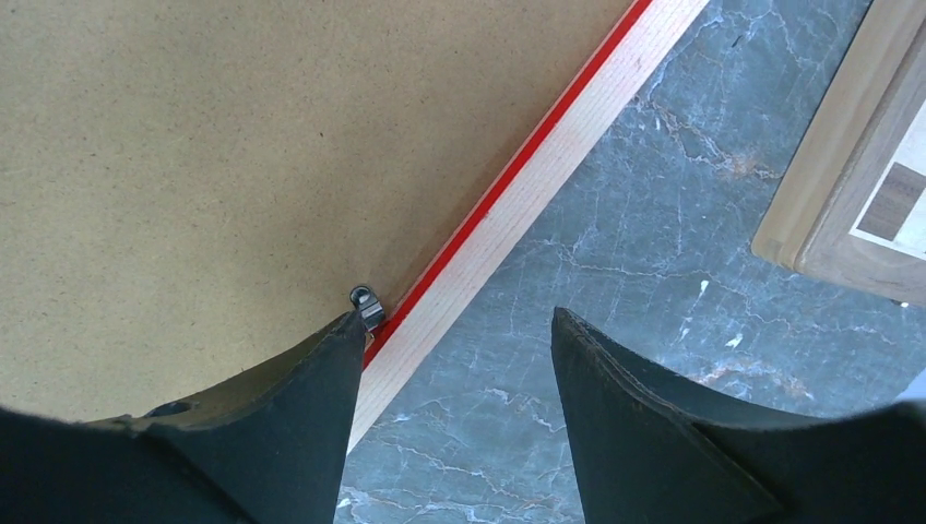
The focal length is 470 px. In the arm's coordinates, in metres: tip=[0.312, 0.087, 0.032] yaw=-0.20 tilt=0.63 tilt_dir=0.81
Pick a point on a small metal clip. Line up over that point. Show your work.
Small metal clip: pixel (365, 300)
Going straight down, the gripper lands at: (443, 301)
Error right in the image ≈ -0.026 m
Error up in the image ≈ 0.004 m
Image right, in the arm's axes = (cos(yaw), sin(yaw)) = (cos(-0.20), sin(-0.20)) = (0.980, -0.199)
Image up, in the arm's axes = (-sin(yaw), cos(yaw)) = (0.199, 0.980)
Move = error right · image right + error up · image up = -0.026 · (0.980, -0.199) + 0.004 · (0.199, 0.980) = (-0.025, 0.009) m
Target = tip + move = (0.312, 0.087) + (-0.025, 0.009) = (0.287, 0.096) m
Distance to move = √((-0.025)² + 0.009²) = 0.027 m
Lined up to begin with (within 0.02 m)? 0.027 ≥ 0.02, so no
